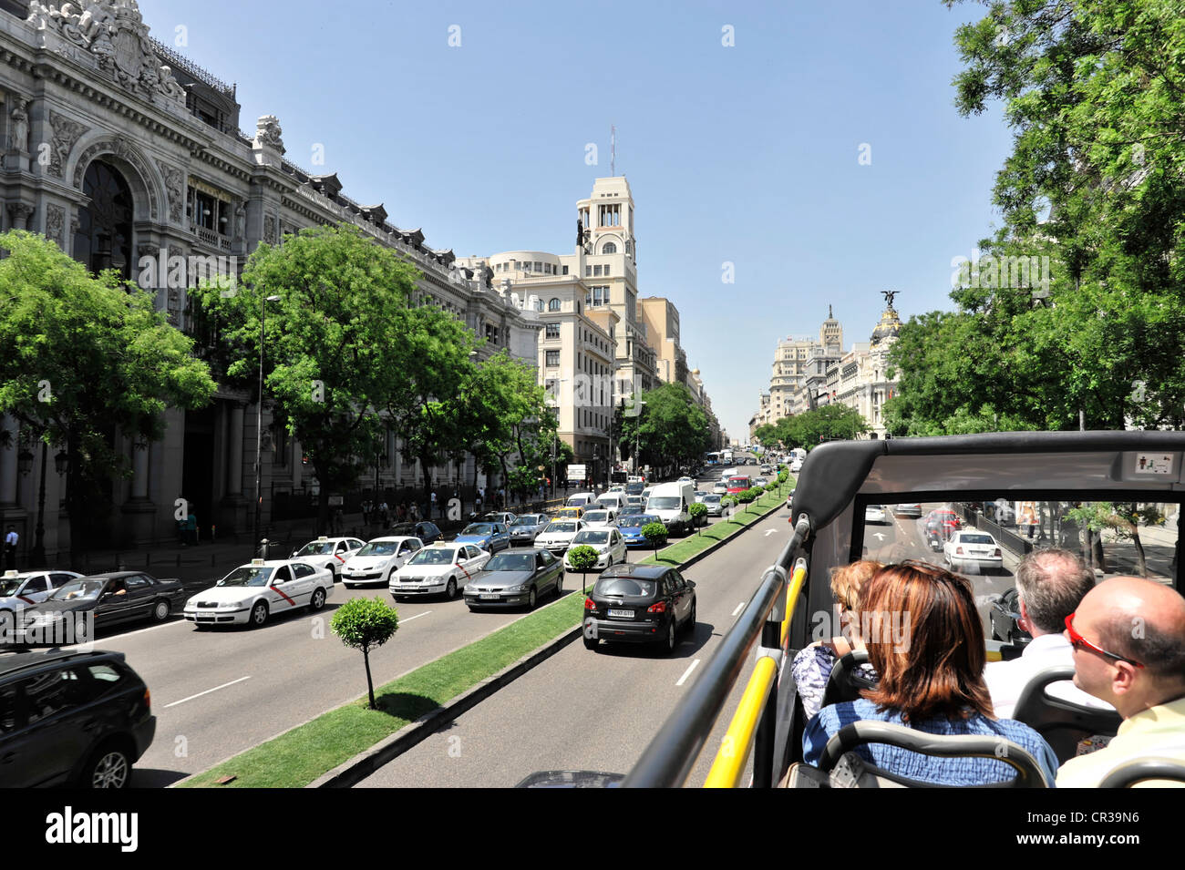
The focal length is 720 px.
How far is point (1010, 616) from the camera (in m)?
4.234
